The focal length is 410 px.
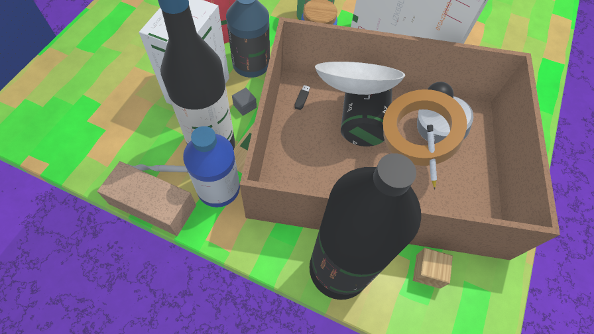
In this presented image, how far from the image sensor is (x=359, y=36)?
64.9 cm

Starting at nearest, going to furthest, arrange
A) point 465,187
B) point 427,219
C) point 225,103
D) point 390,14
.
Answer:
point 427,219, point 225,103, point 465,187, point 390,14

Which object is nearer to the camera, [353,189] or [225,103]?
[353,189]

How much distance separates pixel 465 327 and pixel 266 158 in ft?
1.250

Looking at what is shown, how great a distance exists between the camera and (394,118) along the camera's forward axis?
594 millimetres

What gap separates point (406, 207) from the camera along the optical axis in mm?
338

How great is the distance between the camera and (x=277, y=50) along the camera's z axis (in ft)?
2.033

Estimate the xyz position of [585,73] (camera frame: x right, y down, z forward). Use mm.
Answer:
(1463, -475, 2054)

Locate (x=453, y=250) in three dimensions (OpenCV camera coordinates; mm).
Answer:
(233, 124, 602)

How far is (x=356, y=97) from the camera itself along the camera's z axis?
0.639m

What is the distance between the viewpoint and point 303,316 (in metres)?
1.448

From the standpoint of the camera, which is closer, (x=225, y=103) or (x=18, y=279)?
(x=225, y=103)

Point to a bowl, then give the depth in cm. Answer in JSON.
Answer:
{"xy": [358, 73], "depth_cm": 65.4}

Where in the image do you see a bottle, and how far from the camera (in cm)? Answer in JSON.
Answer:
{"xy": [364, 226], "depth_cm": 34.6}

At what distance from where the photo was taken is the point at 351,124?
0.625m

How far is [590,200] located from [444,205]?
148.4cm

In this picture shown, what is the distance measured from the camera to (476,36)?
2.681 feet

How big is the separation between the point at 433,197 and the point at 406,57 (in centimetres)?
23.5

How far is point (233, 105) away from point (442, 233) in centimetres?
40.0
